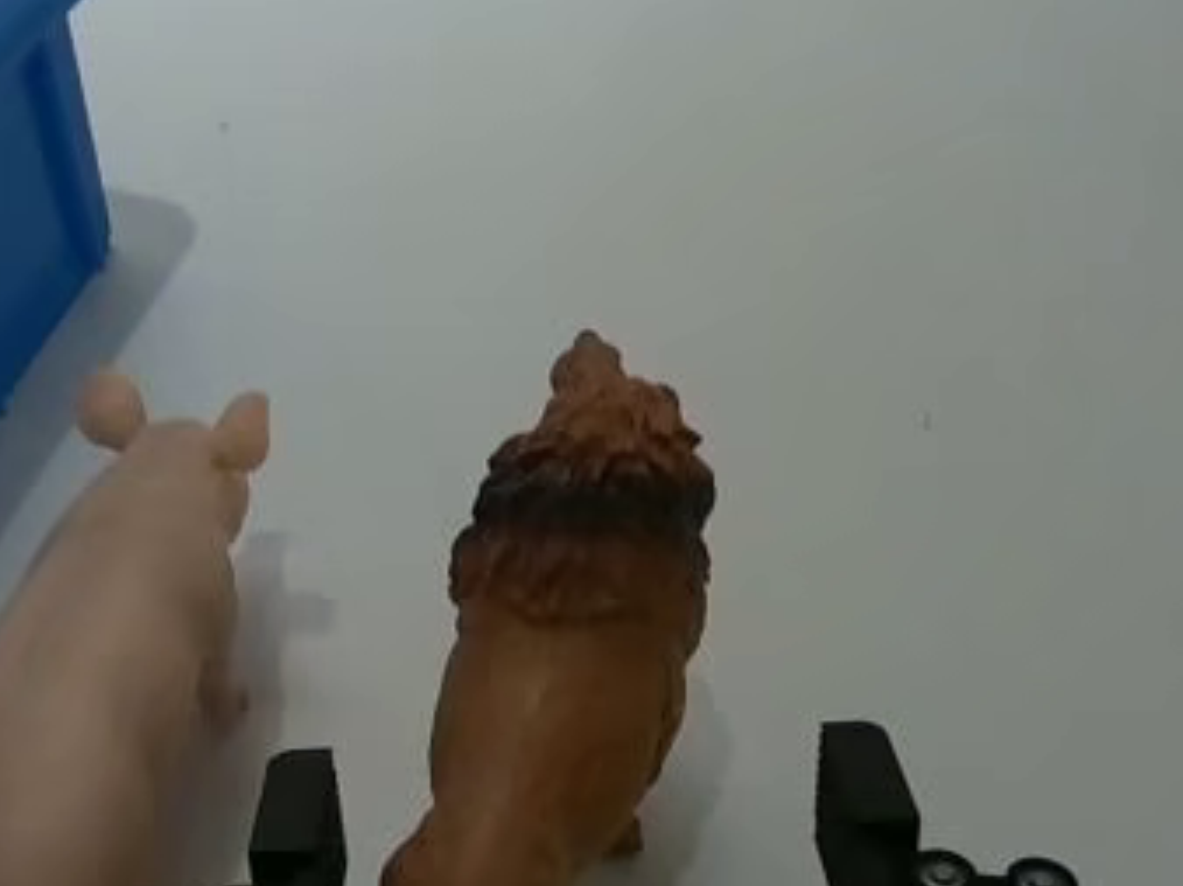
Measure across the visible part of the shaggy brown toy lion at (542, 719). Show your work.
Physical size ≈ 2.9 cm
Endpoints: (439, 697), (665, 746)
Apparent size = sqrt((665 - 439)^2 + (746 - 697)^2) = 231 px
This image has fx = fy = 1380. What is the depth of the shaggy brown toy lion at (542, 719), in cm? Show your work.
Distance = focal length * physical size / apparent size = 1380 * 2.9 / 231 = 17.3 cm
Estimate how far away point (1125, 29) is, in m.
0.396
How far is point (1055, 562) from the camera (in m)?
0.255
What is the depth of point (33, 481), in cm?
26.3
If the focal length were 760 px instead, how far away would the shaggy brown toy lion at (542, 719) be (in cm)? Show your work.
Distance = focal length * physical size / apparent size = 760 * 2.9 / 231 = 9.5 cm
